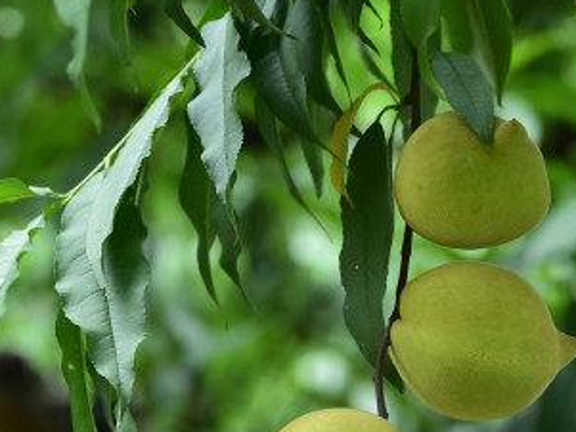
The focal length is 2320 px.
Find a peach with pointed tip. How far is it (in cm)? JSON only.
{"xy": [477, 341], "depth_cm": 82.6}
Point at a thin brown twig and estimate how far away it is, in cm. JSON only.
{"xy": [406, 247], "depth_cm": 84.0}
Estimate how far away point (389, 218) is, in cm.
83.0
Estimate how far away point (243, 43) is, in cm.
82.4
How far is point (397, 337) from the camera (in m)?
0.841
